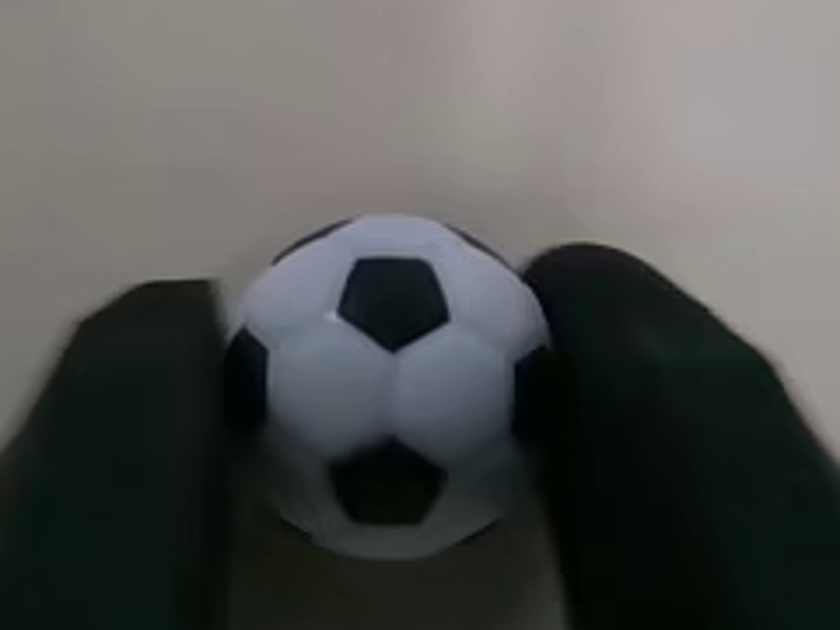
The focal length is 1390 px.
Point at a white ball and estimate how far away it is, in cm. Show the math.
Pixel: (393, 393)
Endpoints: (390, 218), (390, 558)
Apparent size = 558 - 218 = 340 px
Actual size: about 2.1 cm
Depth = focal length * actual size / apparent size = 1390 * 2.1 / 340 = 8.6 cm
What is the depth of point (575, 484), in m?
0.082
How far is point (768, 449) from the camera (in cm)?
6.9
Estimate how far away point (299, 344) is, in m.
0.085
